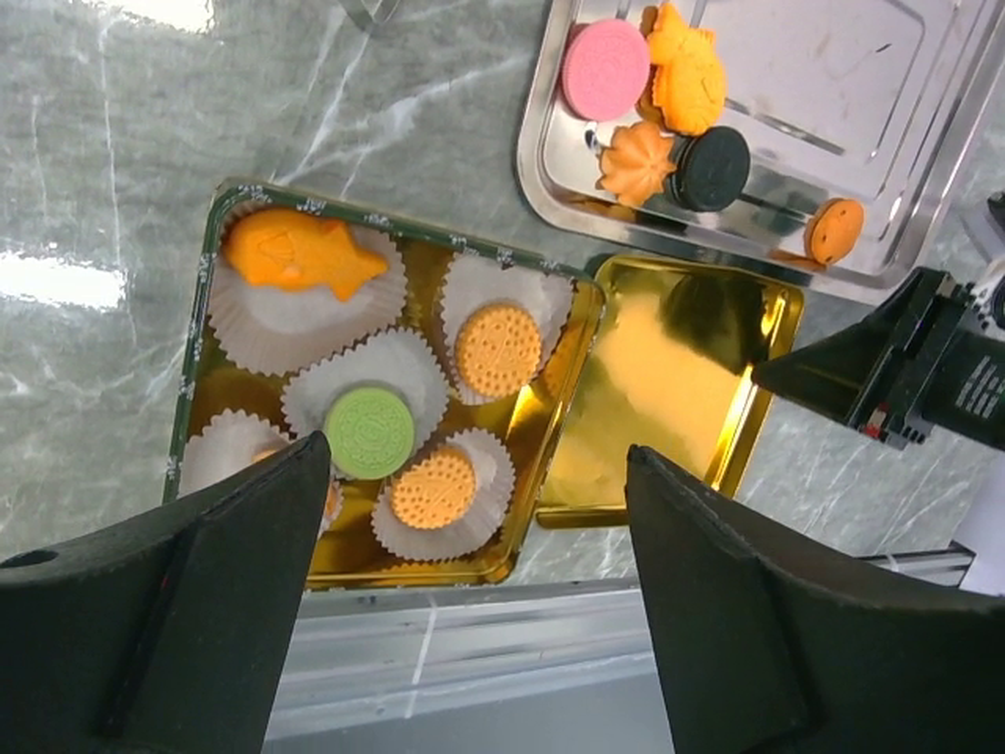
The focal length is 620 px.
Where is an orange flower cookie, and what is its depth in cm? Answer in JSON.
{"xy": [636, 157], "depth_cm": 31.5}
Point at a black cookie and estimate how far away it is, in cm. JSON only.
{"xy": [715, 168], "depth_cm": 33.4}
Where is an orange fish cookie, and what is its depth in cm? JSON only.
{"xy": [299, 255], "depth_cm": 24.8}
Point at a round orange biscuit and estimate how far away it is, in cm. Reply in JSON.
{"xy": [498, 349], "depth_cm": 31.3}
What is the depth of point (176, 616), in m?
0.081
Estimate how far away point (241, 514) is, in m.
0.100
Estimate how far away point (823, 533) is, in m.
0.558
